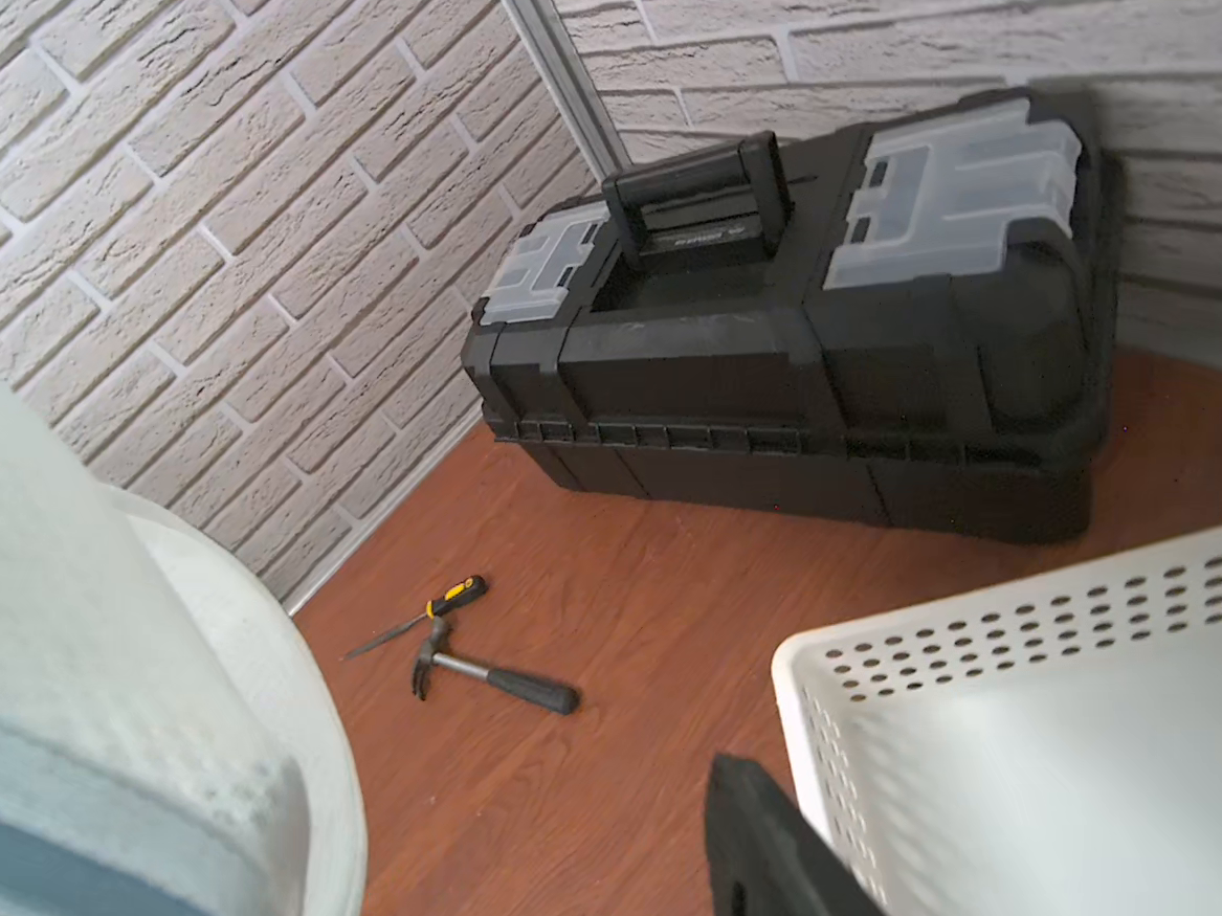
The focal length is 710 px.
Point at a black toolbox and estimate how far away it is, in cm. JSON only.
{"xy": [813, 326], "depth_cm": 38.1}
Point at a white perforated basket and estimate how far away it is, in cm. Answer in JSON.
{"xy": [1176, 775], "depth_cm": 31.8}
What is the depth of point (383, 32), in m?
0.739
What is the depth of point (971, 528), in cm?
42.2
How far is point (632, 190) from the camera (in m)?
0.493
